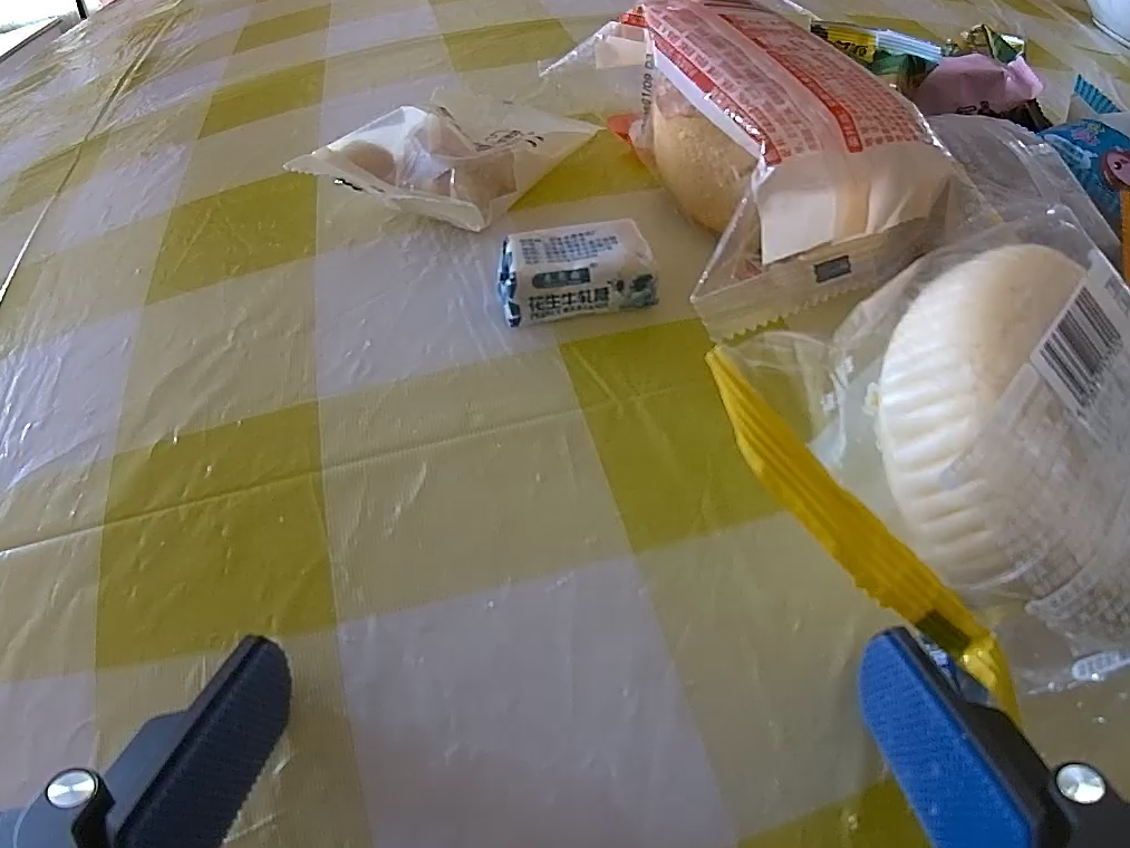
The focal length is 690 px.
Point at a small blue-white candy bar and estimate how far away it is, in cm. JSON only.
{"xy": [579, 272], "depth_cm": 15.4}
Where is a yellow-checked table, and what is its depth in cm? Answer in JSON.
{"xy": [379, 520], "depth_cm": 13.1}
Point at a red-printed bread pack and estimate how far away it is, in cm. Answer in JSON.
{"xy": [781, 127], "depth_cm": 13.2}
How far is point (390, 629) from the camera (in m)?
0.118
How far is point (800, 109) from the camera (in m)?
0.133
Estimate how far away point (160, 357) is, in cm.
15.9
